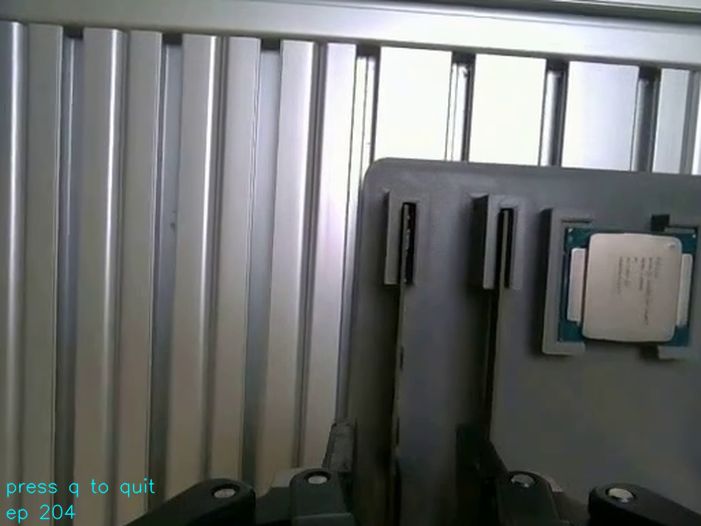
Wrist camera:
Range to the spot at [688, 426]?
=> 22.0 cm.
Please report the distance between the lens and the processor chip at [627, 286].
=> 20.6 cm.
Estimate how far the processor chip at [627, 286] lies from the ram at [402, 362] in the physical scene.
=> 9.3 cm.
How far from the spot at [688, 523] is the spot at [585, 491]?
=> 14.8 cm.
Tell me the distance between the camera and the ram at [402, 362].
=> 21.7 cm.
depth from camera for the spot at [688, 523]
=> 8.9 cm.
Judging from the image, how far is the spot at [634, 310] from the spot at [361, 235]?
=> 11.2 cm.
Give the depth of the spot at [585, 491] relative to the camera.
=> 22.1 cm.
